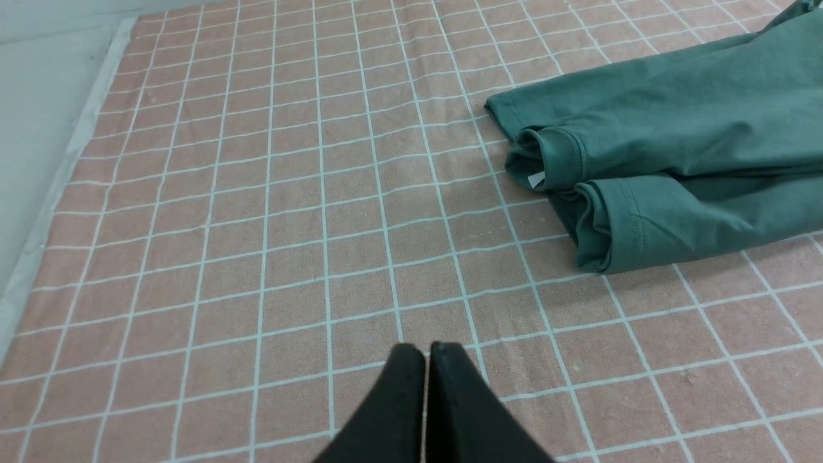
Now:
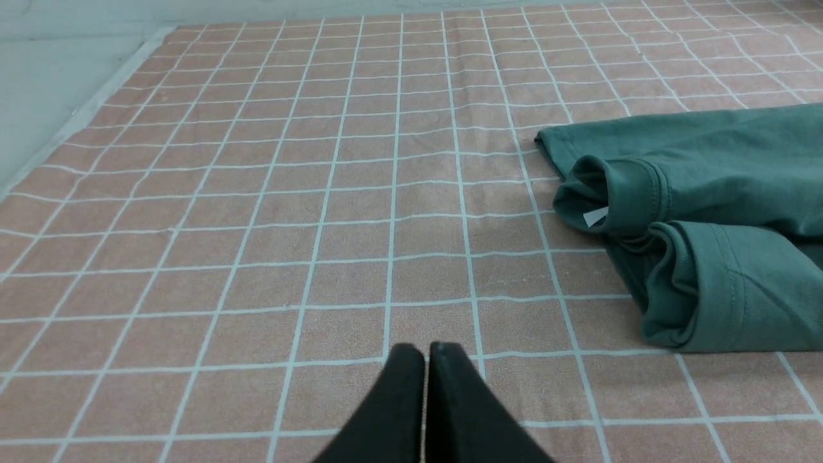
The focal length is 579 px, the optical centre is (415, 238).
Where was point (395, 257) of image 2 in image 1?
[388, 227]
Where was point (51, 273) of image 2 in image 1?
[117, 277]
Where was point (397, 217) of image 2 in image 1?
[383, 192]
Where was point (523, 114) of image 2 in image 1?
[472, 79]
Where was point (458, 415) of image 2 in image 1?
on the gripper
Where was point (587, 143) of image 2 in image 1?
[527, 105]
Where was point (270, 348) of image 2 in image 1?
[309, 313]
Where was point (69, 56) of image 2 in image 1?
[43, 61]
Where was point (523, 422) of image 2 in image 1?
[500, 339]
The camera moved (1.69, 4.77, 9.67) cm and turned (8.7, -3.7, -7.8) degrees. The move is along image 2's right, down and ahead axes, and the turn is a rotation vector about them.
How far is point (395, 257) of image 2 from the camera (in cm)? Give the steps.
Same point in image 1: (388, 227)
Lens distortion: small
With the camera's turn undone = (388, 227) rotated by (-8.7, 3.7, 7.8) degrees = (421, 314)
Disparity in y = 314 - 257 = 57 px
Pixels from centre = 314 - 238 = 76 px
Depth = (focal length × move down - pixels from centre × move ahead) / disparity = (579 × 4.77 - 76 × 9.67) / 57 = (2761.83 - 734.92) / 57 = 2026.91 / 57 = 35.6 cm
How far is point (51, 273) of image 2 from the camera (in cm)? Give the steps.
Same point in image 1: (117, 277)
Lens distortion: small
With the camera's turn undone = (117, 277) rotated by (-8.7, 3.7, 7.8) degrees = (150, 326)
Disparity in x = 150 - 51 = 99 px
Pixels from centre = 150 - 415 = -265 px
Depth = (focal length × move right - pixels from centre × move ahead) / disparity = (579 × 1.69 - (-265) × 9.67) / 99 = (978.51 - (-2562.55)) / 99 = 3541.06 / 99 = 35.8 cm
